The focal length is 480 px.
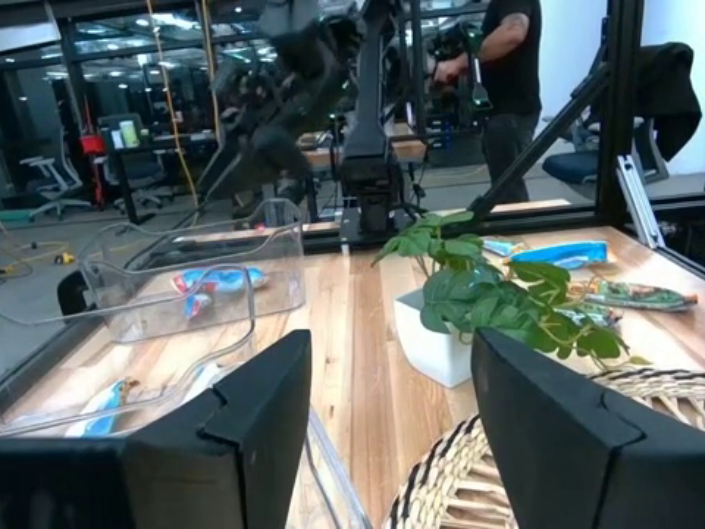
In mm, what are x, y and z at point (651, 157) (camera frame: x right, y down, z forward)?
(1353, -481, 2140)

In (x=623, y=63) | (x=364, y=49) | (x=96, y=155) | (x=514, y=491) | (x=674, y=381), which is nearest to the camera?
(x=514, y=491)

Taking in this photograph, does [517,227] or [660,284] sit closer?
[660,284]

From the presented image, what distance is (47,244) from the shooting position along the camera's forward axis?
383.3cm

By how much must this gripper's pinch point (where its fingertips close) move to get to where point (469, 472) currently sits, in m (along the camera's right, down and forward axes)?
(0.067, 0.117, 0.201)

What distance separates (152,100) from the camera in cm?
402.2

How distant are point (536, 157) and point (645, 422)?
743mm

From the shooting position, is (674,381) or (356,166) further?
(356,166)

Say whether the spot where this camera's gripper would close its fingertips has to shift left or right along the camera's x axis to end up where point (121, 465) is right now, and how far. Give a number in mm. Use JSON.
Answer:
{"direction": "left", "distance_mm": 27}

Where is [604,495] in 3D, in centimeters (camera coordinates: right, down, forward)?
(3.2, 2.9, 5.9)

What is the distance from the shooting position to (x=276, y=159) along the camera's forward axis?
0.498 metres

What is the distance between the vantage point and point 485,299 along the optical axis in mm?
339

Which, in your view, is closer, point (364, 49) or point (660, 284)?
point (660, 284)

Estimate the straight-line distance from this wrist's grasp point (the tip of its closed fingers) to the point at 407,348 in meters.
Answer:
0.337

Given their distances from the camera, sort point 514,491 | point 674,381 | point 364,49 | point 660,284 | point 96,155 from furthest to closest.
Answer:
1. point 96,155
2. point 364,49
3. point 660,284
4. point 674,381
5. point 514,491

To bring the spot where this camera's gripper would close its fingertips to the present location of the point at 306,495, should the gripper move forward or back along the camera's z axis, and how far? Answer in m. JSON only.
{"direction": "forward", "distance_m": 0.199}

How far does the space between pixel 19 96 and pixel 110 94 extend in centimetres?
76.7

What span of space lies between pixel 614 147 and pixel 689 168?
91.35 inches

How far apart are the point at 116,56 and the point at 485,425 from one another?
4646 mm

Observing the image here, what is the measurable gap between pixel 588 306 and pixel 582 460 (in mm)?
488

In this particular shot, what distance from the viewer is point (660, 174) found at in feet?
7.144

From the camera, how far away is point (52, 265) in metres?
3.559

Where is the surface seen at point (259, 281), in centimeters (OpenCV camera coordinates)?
(-11.1, 2.0, 56.5)

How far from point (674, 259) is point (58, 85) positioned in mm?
4680

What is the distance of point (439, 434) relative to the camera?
0.356 metres

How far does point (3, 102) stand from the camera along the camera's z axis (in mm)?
3971

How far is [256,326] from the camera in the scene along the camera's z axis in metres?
0.549
